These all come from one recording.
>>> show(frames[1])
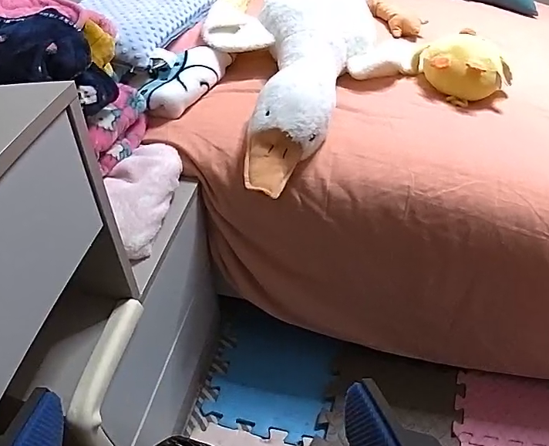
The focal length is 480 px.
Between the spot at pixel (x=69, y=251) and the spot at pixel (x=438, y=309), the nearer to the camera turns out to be the spot at pixel (x=69, y=251).
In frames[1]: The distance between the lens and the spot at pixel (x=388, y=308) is 887 mm.
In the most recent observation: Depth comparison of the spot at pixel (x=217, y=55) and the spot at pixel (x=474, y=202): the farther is the spot at pixel (x=217, y=55).
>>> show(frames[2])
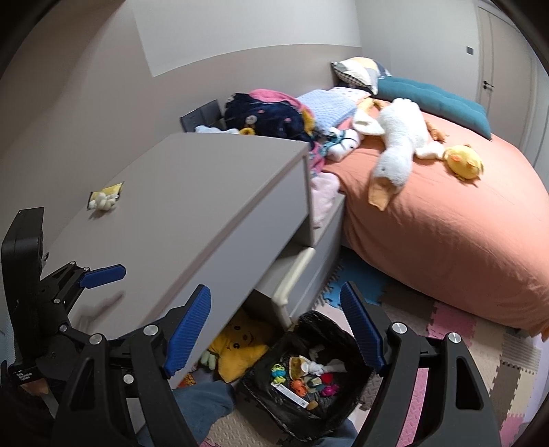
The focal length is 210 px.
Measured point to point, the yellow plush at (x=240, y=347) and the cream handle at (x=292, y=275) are 436 mm apart.
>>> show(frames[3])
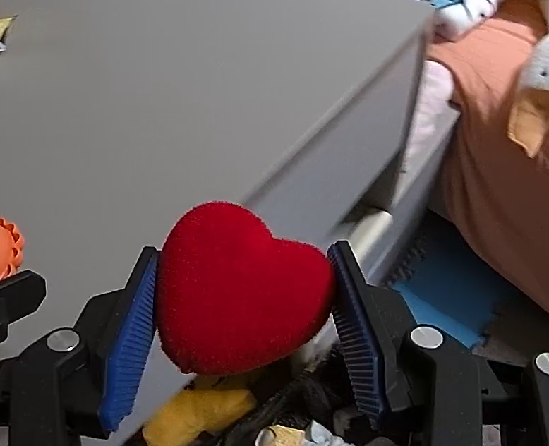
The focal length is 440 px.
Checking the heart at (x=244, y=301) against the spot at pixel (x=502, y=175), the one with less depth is the heart at (x=244, y=301).
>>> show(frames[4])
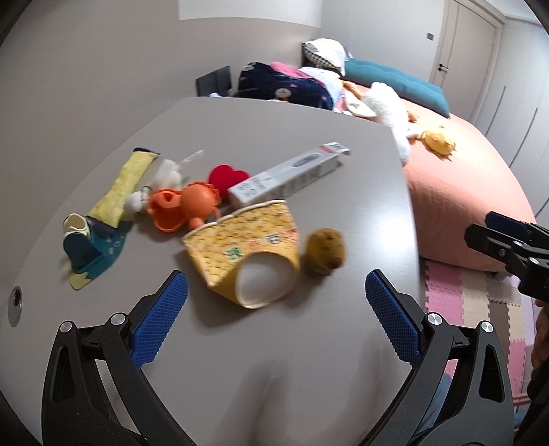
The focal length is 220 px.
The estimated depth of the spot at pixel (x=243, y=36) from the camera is 555 mm.
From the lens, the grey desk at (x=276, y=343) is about 145 mm away.
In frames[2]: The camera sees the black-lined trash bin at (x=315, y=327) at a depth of 676 mm.
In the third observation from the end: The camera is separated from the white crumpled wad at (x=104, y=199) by 335 mm.
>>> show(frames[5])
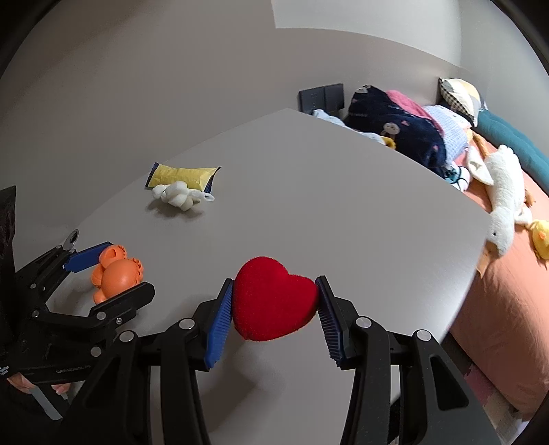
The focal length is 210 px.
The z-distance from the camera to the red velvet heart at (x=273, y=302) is 97 mm.
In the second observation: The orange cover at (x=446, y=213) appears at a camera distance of 559 mm.
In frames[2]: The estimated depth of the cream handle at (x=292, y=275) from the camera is 551 mm.
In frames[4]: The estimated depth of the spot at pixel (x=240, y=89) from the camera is 586 mm.
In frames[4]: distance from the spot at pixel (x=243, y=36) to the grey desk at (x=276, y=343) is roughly 867 mm
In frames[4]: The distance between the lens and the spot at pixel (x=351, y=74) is 1419 mm.
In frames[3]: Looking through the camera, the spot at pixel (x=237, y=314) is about 104 mm away.
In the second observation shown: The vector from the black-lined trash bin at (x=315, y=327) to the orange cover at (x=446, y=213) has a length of 618 mm.
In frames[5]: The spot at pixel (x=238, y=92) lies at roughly 369 mm from the camera.
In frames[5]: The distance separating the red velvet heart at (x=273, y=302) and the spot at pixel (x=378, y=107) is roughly 571 mm.
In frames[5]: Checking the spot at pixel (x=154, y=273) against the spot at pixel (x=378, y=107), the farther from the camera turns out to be the spot at pixel (x=378, y=107).
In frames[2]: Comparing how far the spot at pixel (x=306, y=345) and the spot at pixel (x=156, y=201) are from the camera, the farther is the spot at pixel (x=306, y=345).
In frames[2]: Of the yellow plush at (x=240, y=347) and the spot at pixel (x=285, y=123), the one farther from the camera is the yellow plush at (x=240, y=347).
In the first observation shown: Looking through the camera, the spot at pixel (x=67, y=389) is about 511 mm away.
